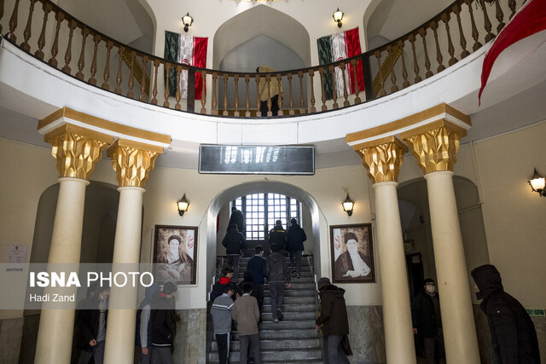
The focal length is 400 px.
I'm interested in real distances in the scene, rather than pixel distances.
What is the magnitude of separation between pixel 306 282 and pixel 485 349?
4.70 metres

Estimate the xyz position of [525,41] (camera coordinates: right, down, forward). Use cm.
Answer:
(298, -166, 471)

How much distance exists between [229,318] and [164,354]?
1.32 meters

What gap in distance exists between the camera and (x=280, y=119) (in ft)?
25.2

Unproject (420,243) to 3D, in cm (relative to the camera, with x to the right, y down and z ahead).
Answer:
(434, 181, 1177)

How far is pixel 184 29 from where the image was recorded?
995cm

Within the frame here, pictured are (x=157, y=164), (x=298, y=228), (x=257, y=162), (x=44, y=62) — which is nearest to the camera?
(x=44, y=62)

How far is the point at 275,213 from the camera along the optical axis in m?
18.0

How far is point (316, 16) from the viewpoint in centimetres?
1020

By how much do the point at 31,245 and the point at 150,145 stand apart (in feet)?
9.56

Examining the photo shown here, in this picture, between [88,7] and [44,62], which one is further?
[88,7]

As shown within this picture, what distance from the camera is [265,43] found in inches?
480

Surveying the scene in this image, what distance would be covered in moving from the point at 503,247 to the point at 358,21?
605 cm

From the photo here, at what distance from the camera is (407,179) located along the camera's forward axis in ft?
28.0

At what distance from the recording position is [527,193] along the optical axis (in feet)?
22.5

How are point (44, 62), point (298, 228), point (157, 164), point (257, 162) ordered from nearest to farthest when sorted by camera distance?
point (44, 62) < point (257, 162) < point (157, 164) < point (298, 228)

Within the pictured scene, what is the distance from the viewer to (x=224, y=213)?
1638 centimetres

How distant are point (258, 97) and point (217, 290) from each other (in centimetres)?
389

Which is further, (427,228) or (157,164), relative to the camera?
(427,228)

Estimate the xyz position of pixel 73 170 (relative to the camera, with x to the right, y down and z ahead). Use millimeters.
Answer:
(-3104, -186, 6215)

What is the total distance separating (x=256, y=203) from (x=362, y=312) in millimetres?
10386

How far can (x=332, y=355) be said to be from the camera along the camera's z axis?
21.2 ft

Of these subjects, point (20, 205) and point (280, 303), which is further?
point (280, 303)
